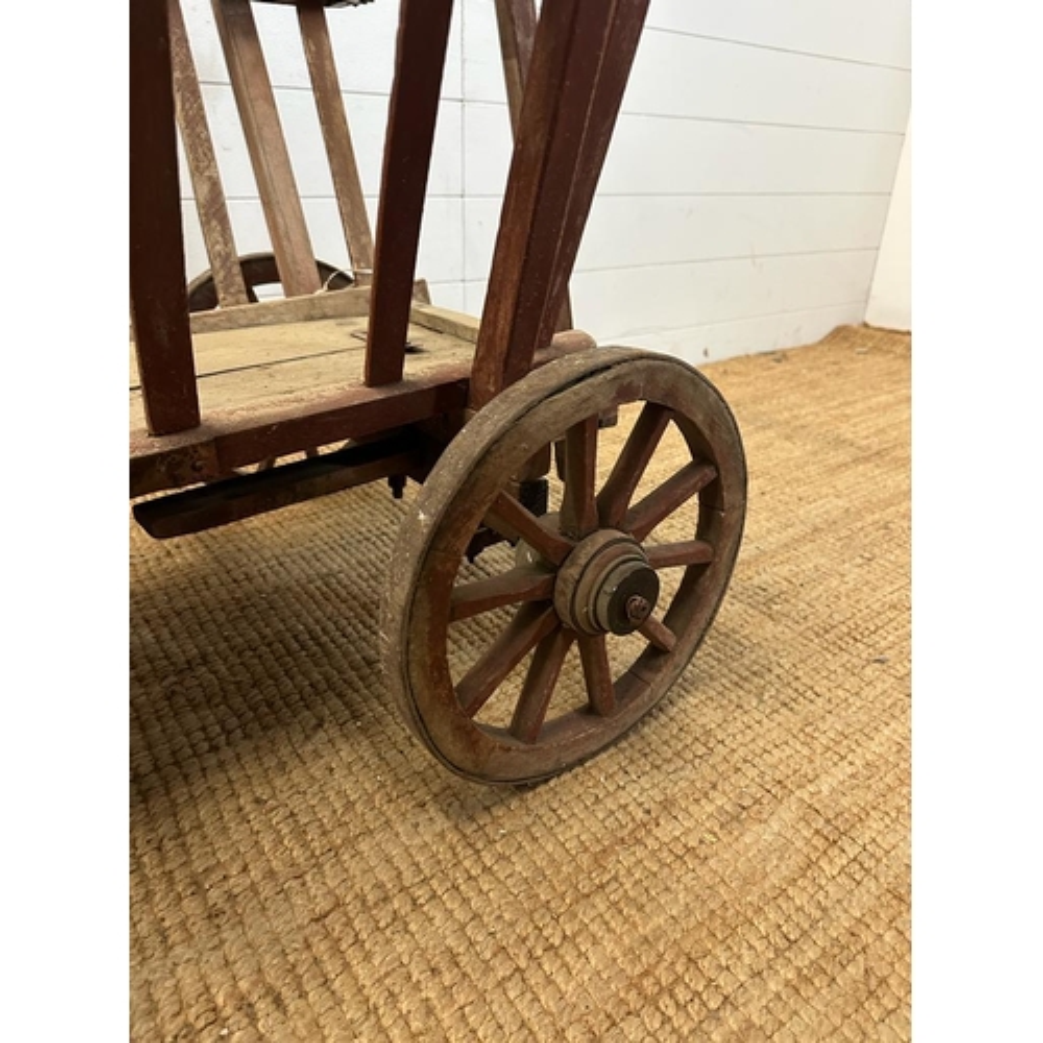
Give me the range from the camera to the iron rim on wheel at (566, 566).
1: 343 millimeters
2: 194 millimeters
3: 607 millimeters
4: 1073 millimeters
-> 4
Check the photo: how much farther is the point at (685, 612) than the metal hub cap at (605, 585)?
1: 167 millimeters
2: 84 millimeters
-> 1
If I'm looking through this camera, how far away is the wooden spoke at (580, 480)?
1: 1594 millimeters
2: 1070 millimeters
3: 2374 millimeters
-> 2
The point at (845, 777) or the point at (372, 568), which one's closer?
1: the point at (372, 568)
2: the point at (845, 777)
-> 2
